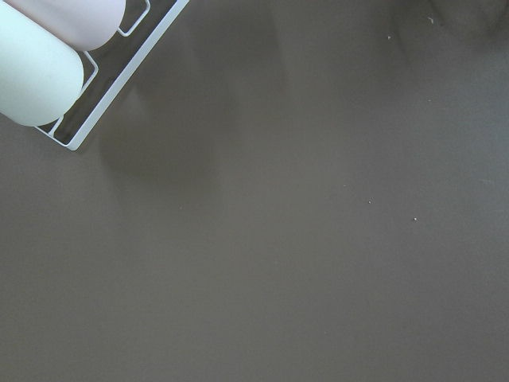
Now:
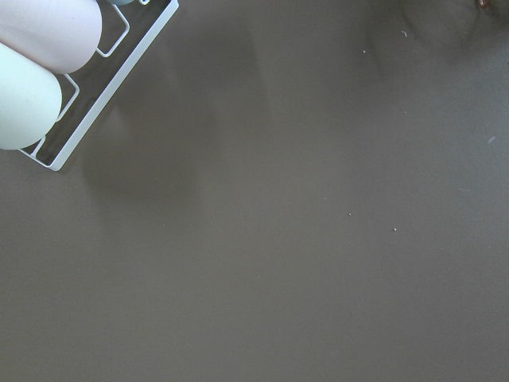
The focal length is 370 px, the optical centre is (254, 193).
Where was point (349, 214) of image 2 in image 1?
[369, 202]
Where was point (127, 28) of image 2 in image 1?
[148, 8]
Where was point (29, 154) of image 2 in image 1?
[47, 133]
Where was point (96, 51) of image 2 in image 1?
[117, 30]
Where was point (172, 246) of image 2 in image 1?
[189, 229]
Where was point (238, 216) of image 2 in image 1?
[256, 201]
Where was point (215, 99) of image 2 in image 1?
[235, 83]
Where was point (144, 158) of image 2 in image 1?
[162, 140]
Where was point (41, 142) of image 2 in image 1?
[59, 120]
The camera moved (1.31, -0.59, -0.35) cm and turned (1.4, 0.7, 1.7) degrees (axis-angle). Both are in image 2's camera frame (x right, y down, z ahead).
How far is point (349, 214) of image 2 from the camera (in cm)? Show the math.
In image 1: (369, 202)
Lens distortion: small
Corrected for the turn = (369, 202) rotated by (-1.4, -0.7, -1.7) degrees = (364, 208)
Shift in x = 364 − 349 = 15 px
Pixels from centre = 364 − 254 = 110 px
Depth = (focal length × move right − pixels from centre × move ahead) ÷ shift = (370 × 1.31 − 110 × (-0.35)) ÷ 15 = (484.7 − (-38.5)) ÷ 15 = 523.2 ÷ 15 = 34.9 cm
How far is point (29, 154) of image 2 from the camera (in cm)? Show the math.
In image 1: (47, 133)
Lens distortion: small
Corrected for the turn = (47, 133) rotated by (-1.4, -0.7, -1.7) degrees = (40, 148)
Shift in x = 40 − 29 = 11 px
Pixels from centre = 40 − 254 = -214 px
Depth = (focal length × move right − pixels from centre × move ahead) ÷ shift = (370 × 1.31 − (-214) × (-0.35)) ÷ 11 = (484.7 − 74.9) ÷ 11 = 409.8 ÷ 11 = 37.3 cm
